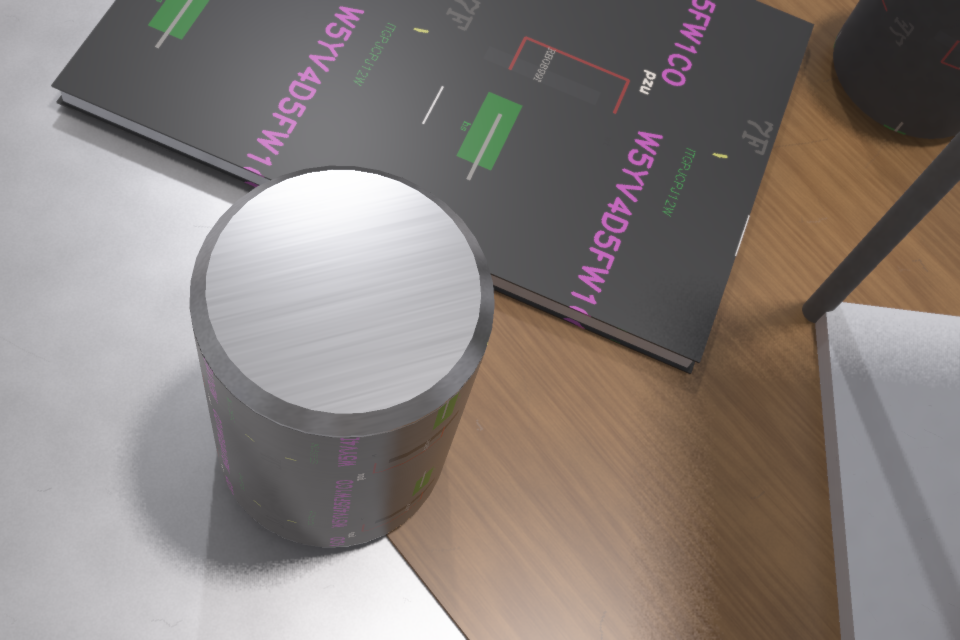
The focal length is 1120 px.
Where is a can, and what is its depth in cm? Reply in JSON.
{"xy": [338, 348], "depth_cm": 26.3}
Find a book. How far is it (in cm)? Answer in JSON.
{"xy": [493, 120], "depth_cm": 42.0}
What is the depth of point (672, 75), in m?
0.442
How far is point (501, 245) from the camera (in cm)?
39.7
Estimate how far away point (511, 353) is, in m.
0.391
